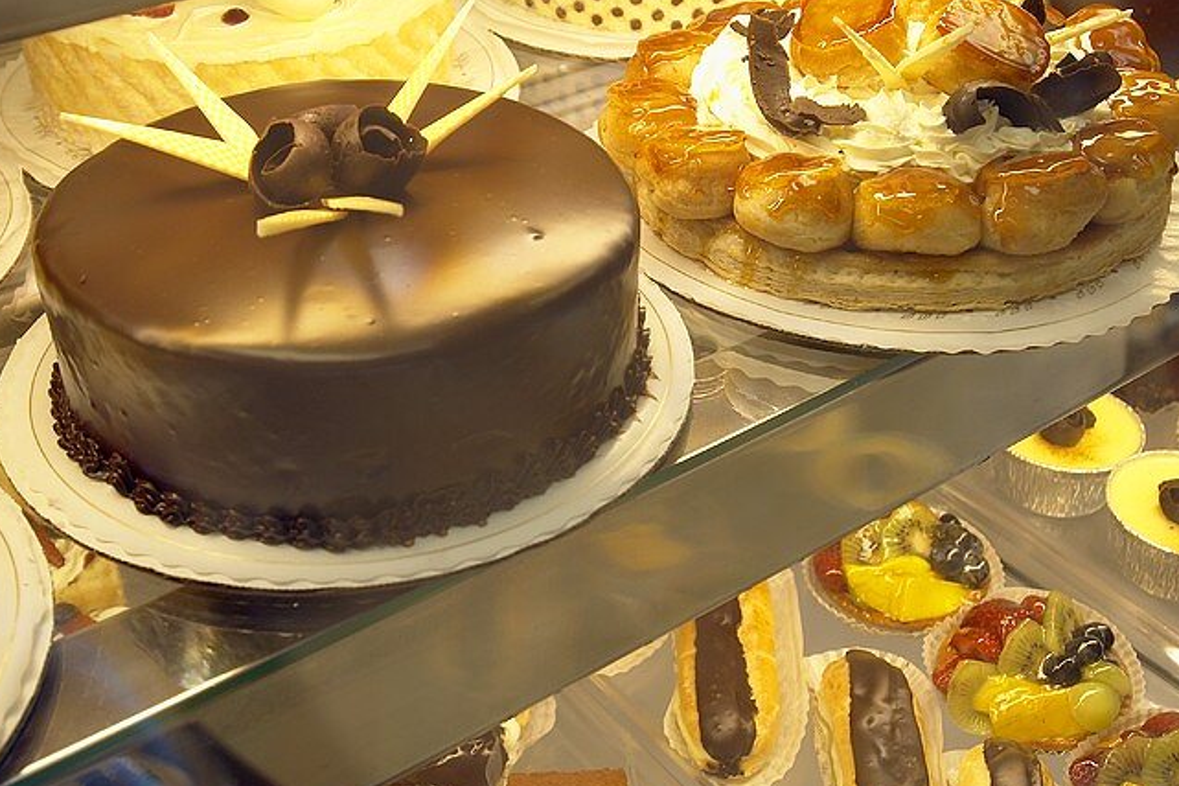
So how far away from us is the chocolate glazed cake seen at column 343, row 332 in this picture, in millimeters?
Approximately 920 mm
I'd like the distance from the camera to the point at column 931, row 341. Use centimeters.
Approximately 108.4 cm
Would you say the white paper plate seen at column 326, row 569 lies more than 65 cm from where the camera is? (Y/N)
Y
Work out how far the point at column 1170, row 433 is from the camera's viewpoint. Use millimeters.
Approximately 1937 mm
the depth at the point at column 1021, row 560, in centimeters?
Approximately 181.0 cm
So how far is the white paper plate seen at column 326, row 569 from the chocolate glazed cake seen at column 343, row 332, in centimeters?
Approximately 9.6 cm
